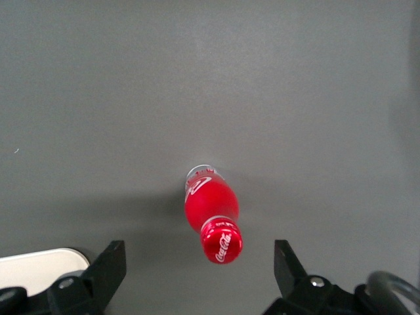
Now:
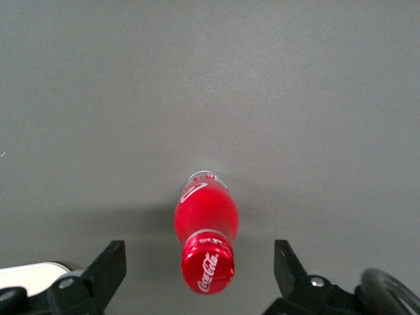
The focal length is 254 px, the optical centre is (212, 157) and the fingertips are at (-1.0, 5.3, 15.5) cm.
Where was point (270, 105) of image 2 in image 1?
[262, 106]
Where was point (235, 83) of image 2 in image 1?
[231, 87]
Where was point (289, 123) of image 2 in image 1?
[278, 123]
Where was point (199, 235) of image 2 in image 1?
[214, 221]
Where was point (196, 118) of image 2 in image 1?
[196, 118]
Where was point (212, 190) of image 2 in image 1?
[217, 184]
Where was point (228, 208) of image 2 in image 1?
[231, 198]
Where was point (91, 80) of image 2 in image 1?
[99, 82]
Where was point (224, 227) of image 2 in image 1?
[230, 214]
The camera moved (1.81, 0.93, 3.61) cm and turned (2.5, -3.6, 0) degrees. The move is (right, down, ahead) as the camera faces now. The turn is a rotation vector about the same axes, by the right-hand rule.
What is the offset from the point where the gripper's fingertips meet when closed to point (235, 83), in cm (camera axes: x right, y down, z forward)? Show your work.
Match in image 1: (231, 87)
Lens distortion: small
With the camera's turn undone = (231, 87) rotated by (-2.5, 3.6, 0) degrees = (247, 98)
Disparity in y = 98 − 83 = 15 px
Pixels from centre = 98 − 157 = -59 px
Depth = (focal length × move down − pixels from centre × move ahead) ÷ disparity = (254 × 0.93 − (-59) × 3.61) ÷ 15 = (236.22 − (-212.99)) ÷ 15 = 449.21 ÷ 15 = 29.9 cm
Right of the camera = (x − centre x) × depth ÷ focal length = (235 − 212) × 29.9 ÷ 254 = 2.7 cm
Down from the camera = (y − centre y) × depth ÷ focal length = (83 − 157) × 29.9 ÷ 254 = -8.7 cm
Offset = (right, down, depth) − fingertips = (2.7, -8.7, 29.9) − (-1.0, 5.3, 15.5) = (3.7, -14.0, 14.4) cm
Between the fingers? no
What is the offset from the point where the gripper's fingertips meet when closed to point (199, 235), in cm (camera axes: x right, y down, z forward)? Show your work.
Match in image 1: (214, 221)
Lens distortion: small
With the camera's turn undone = (214, 221) rotated by (-2.5, 3.6, 0) degrees = (230, 233)
Disparity in x = 230 − 199 = 31 px
Pixels from centre = 230 − 212 = 18 px
Depth = (focal length × move right − pixels from centre × move ahead) ÷ disparity = (254 × 1.81 − 18 × 3.61) ÷ 31 = (459.74 − 64.98) ÷ 31 = 394.76 ÷ 31 = 12.7 cm
Right of the camera = (x − centre x) × depth ÷ focal length = (199 − 212) × 12.7 ÷ 254 = -0.7 cm
Down from the camera = (y − centre y) × depth ÷ focal length = (235 − 157) × 12.7 ÷ 254 = 3.9 cm
Offset = (right, down, depth) − fingertips = (-0.7, 3.9, 12.7) − (-1.0, 5.3, 15.5) = (0.3, -1.4, -2.8) cm
Between the fingers? maybe
